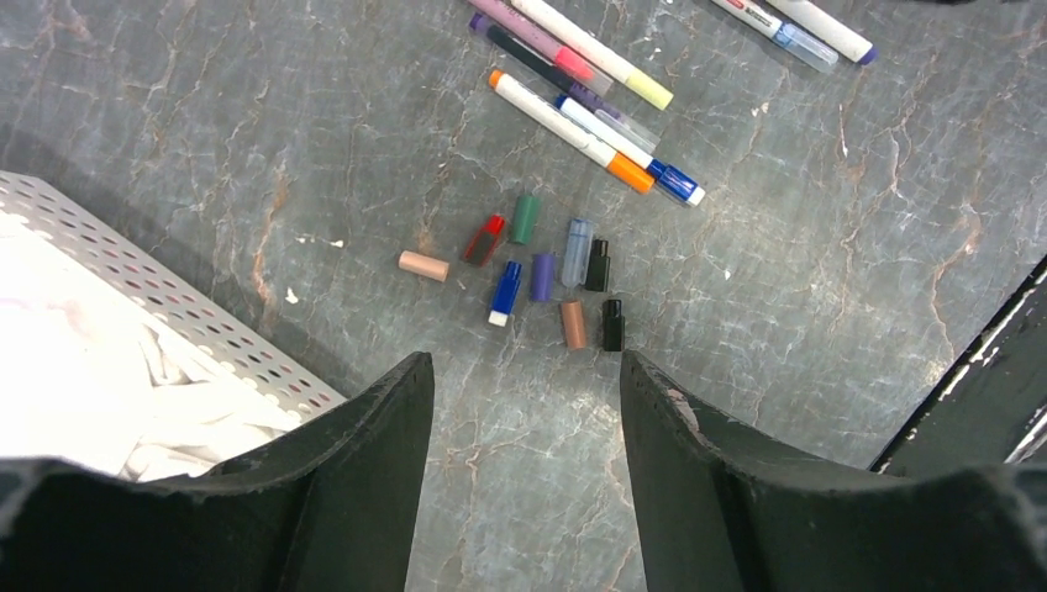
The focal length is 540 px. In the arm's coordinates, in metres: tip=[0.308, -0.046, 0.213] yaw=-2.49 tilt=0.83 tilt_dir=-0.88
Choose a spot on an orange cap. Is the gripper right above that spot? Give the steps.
Orange cap: at (622, 167)
Going straight down, the gripper lands at: (538, 310)
Error right in the image ≈ 0.054 m
Error up in the image ≈ 0.091 m
Image right, in the arm's axes = (cos(yaw), sin(yaw)) = (cos(-2.49), sin(-2.49)) = (-0.795, -0.606)
Image up, in the arm's axes = (-sin(yaw), cos(yaw)) = (0.606, -0.795)
Move = error right · image right + error up · image up = 0.054 · (-0.795, -0.606) + 0.091 · (0.606, -0.795) = (0.012, -0.105) m
New position = tip + move = (0.308, -0.046) + (0.012, -0.105) = (0.320, -0.151) m
Distance to move = √(0.012² + (-0.105)²) = 0.106 m
Lined up (within 0.02 m)? 0.106 ≥ 0.02, so no
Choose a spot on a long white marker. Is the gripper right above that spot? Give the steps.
Long white marker: at (605, 58)
Going straight down, the gripper lands at: (538, 310)
Error right in the image ≈ 0.043 m
Error up in the image ≈ 0.158 m
Image right, in the arm's axes = (cos(yaw), sin(yaw)) = (cos(-2.49), sin(-2.49)) = (-0.795, -0.606)
Image up, in the arm's axes = (-sin(yaw), cos(yaw)) = (0.606, -0.795)
Move = error right · image right + error up · image up = 0.043 · (-0.795, -0.606) + 0.158 · (0.606, -0.795) = (0.062, -0.152) m
New position = tip + move = (0.308, -0.046) + (0.062, -0.152) = (0.370, -0.198) m
Distance to move = √(0.062² + (-0.152)²) = 0.164 m
Lined up (within 0.02 m)? 0.164 ≥ 0.02, so no
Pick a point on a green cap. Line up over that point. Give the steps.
Green cap: at (525, 216)
Going straight down, the gripper lands at: (538, 310)
Error right in the image ≈ -0.008 m
Error up in the image ≈ 0.060 m
Image right, in the arm's axes = (cos(yaw), sin(yaw)) = (cos(-2.49), sin(-2.49)) = (-0.795, -0.606)
Image up, in the arm's axes = (-sin(yaw), cos(yaw)) = (0.606, -0.795)
Move = error right · image right + error up · image up = -0.008 · (-0.795, -0.606) + 0.060 · (0.606, -0.795) = (0.043, -0.043) m
New position = tip + move = (0.308, -0.046) + (0.043, -0.043) = (0.351, -0.089) m
Distance to move = √(0.043² + (-0.043)²) = 0.061 m
Lined up to begin with (within 0.02 m)? 0.061 ≥ 0.02, so no
